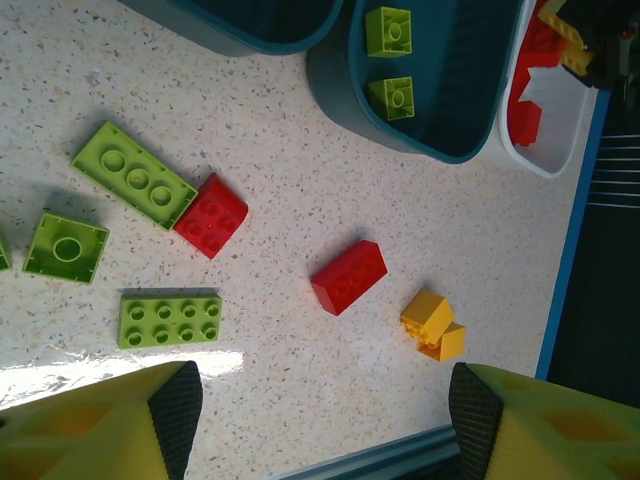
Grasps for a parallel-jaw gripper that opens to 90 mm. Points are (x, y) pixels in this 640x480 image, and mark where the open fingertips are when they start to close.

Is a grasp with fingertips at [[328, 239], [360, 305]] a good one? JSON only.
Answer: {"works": true}

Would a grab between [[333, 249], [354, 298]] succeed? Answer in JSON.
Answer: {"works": true}

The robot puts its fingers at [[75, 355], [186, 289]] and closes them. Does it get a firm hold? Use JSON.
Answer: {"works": false, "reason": "slips"}

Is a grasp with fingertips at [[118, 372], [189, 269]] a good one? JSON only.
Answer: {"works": true}

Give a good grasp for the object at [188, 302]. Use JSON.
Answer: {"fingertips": [[167, 367], [194, 266]]}

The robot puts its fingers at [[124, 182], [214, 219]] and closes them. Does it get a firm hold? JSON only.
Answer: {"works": false, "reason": "misses"}

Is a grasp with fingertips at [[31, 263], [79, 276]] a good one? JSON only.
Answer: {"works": false, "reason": "too_narrow"}

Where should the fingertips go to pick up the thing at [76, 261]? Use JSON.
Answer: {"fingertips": [[5, 230], [117, 256]]}

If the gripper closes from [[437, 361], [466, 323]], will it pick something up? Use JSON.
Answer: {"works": false, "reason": "slips"}

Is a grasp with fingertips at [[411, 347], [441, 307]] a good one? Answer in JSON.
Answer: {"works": true}

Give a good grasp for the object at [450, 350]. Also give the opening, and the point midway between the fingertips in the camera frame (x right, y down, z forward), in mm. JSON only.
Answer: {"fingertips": [[421, 361], [430, 282]], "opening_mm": 88, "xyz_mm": [112, 88, 412]}

